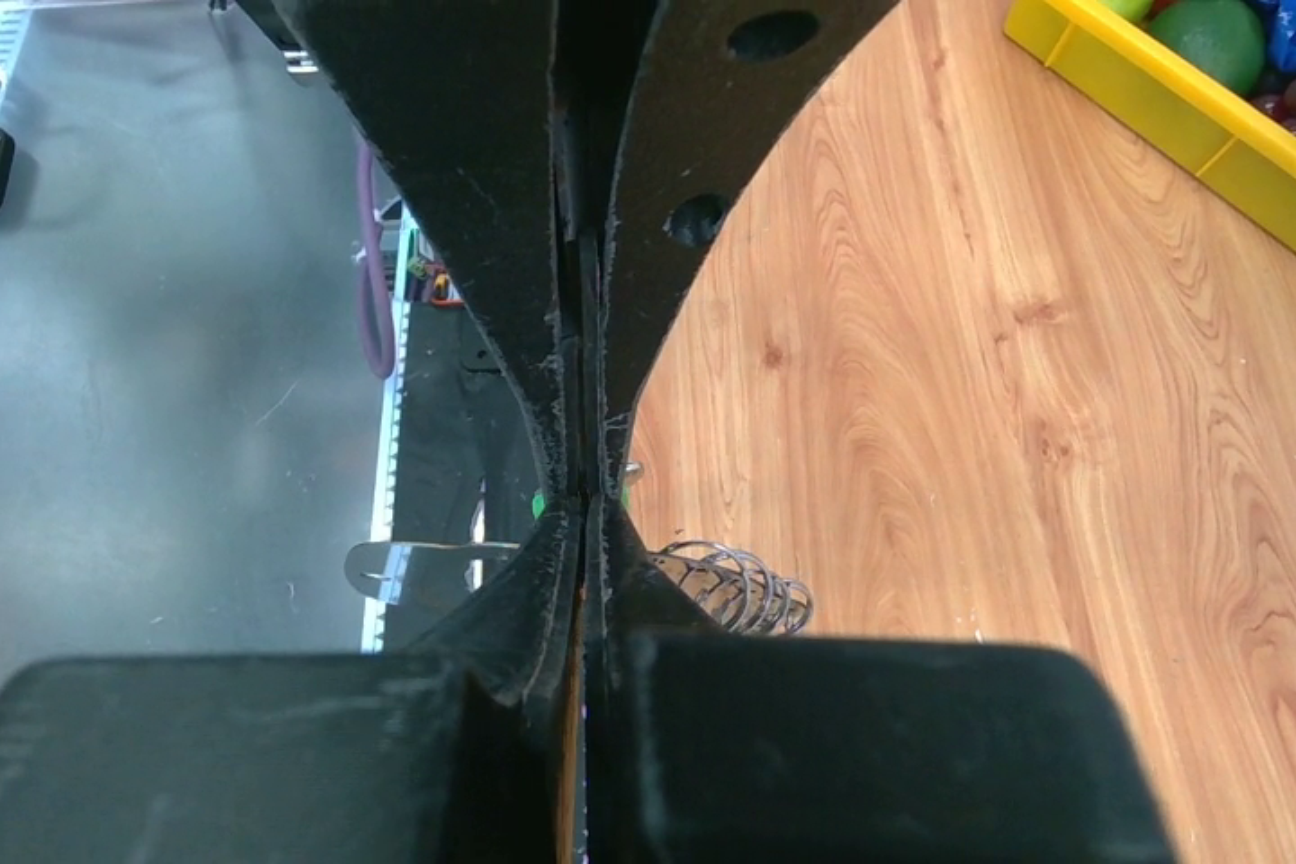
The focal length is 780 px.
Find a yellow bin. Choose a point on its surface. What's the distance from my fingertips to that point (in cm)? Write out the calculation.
Where the fingertips would meet: at (551, 521), depth: about 14.9 cm
Yellow bin: at (1250, 161), depth: about 46.5 cm
Forward = object depth - fingertip depth = 46.5 - 14.9 = 31.6 cm
Right of the fingertips: about 41.2 cm
Down from the fingertips: about -18.0 cm
Distance = sqrt(forward^2 + right^2 + down^2) = sqrt(31.6^2 + 41.2^2 + (-18.0)^2) = 55.0 cm
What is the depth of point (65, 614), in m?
0.46
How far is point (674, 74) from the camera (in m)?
0.07
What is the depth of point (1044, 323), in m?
0.48
